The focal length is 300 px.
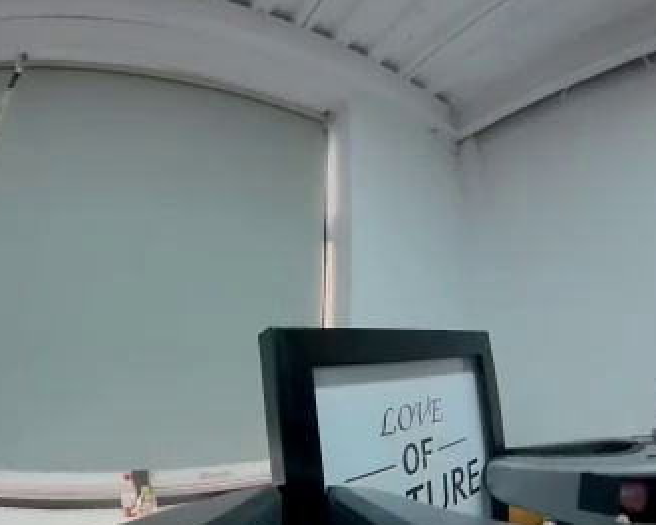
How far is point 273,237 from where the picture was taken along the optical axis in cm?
178.4

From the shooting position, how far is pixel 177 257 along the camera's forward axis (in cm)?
147.7

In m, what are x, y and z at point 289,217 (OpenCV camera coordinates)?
(-0.234, -0.278, 1.871)

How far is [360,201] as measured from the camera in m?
1.87

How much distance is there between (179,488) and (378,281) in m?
1.68

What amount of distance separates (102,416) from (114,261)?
30.49 inches

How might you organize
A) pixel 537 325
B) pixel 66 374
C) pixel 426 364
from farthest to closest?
1. pixel 537 325
2. pixel 66 374
3. pixel 426 364

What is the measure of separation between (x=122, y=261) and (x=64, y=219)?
378mm

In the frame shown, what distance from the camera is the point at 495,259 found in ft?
7.30

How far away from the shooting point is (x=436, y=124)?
7.949 feet

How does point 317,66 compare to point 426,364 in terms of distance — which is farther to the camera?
point 317,66

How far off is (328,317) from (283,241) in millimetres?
530

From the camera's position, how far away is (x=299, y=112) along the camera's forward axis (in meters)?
2.09

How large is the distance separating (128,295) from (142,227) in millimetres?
358

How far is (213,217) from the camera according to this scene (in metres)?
1.63

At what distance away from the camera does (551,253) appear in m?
1.91

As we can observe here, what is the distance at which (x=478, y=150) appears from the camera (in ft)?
8.30

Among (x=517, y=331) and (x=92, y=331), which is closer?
(x=92, y=331)

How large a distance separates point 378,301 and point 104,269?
1.49 m

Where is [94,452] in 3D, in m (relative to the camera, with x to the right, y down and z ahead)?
(-1.146, 0.858, 1.010)

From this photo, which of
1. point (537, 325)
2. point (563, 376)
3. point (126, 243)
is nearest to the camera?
point (126, 243)

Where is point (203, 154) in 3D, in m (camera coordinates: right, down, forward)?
(-0.698, -0.651, 1.684)

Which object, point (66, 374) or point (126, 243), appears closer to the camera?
point (66, 374)
